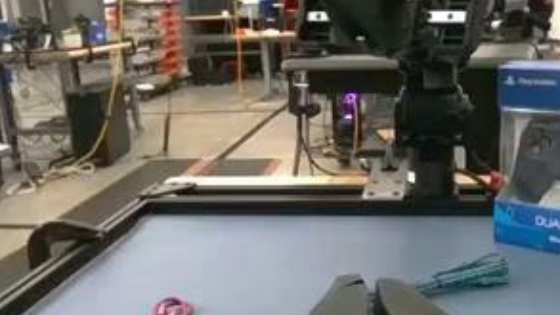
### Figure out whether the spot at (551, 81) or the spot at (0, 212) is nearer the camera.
spot at (551, 81)

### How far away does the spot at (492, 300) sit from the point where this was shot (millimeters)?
468

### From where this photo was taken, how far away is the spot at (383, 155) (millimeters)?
771

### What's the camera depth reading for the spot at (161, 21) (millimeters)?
4900

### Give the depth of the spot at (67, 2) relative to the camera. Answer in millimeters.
4822

